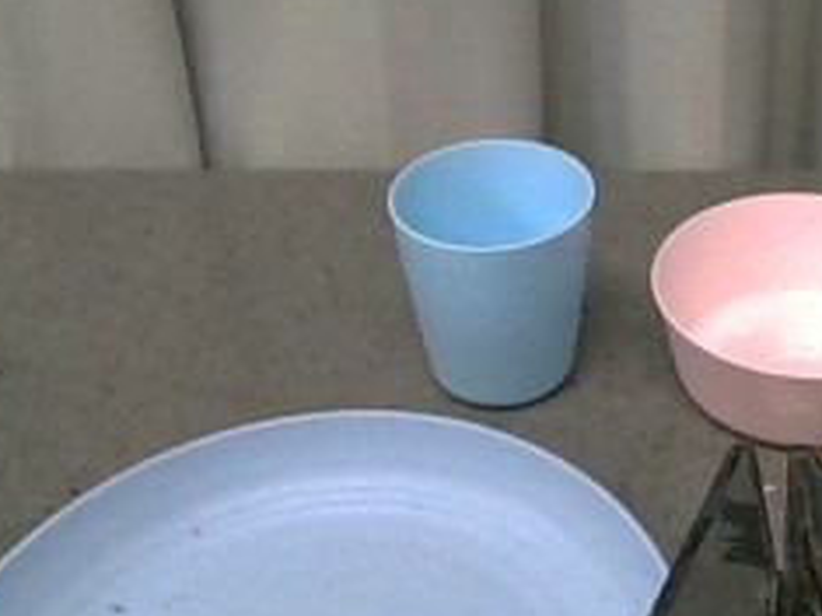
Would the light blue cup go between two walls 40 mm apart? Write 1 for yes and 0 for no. 0
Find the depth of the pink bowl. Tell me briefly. From where the picture was taken, the pink bowl is about 585 mm away.
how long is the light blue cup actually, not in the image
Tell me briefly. The physical length of the light blue cup comes to roughly 103 mm.
